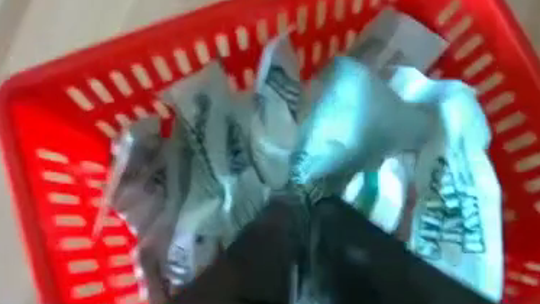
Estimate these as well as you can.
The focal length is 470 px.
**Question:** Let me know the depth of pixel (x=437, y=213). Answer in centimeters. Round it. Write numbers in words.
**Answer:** Twelve centimetres.

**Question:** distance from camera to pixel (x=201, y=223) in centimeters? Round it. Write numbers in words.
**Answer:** Fourteen centimetres.

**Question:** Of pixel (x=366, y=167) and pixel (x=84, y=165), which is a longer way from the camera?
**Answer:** Pixel (x=84, y=165).

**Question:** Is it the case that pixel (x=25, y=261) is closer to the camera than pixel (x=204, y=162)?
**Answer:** No.

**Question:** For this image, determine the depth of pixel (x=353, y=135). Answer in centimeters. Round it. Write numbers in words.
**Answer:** Thirteen centimetres.

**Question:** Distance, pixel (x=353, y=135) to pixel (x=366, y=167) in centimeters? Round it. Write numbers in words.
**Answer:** One centimetre.

